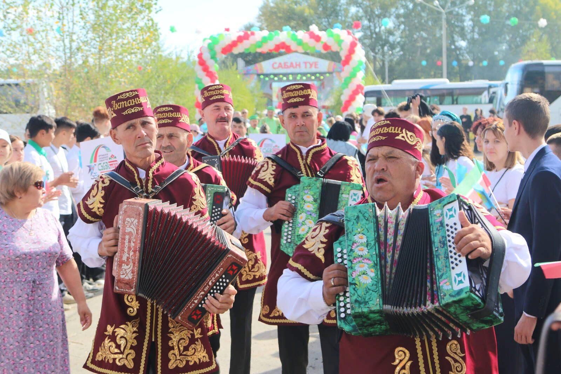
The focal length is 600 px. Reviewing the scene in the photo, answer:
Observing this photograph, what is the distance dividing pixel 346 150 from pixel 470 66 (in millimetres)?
60063

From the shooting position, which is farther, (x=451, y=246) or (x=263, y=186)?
(x=263, y=186)

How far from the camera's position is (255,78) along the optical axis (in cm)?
5338

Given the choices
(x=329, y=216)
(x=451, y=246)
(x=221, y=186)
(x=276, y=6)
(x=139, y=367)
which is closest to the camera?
(x=451, y=246)

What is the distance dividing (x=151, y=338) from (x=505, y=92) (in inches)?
1023

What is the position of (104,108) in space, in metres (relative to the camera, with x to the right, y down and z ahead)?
(-2.67, -1.19, 9.06)

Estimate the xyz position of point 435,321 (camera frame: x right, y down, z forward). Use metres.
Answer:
(0.62, 0.54, 2.38)

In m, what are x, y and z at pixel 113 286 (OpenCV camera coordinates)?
(-0.95, 0.56, 3.38)

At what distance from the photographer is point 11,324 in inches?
149

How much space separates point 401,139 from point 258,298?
498 cm

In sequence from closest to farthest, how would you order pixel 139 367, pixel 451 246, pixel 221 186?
pixel 451 246
pixel 139 367
pixel 221 186

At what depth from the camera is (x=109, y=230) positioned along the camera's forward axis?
11.0 feet

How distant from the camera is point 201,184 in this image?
3898 mm

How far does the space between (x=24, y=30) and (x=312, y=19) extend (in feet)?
179

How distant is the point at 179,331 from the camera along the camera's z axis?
341cm

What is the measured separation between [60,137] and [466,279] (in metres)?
6.66

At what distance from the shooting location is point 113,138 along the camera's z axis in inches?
146

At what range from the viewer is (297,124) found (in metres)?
4.66

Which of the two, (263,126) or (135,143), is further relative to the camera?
(263,126)

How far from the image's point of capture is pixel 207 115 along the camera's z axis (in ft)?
19.2

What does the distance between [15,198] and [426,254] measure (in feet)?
9.07

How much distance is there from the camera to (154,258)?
10.5ft

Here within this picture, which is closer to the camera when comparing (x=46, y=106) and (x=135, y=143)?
(x=135, y=143)
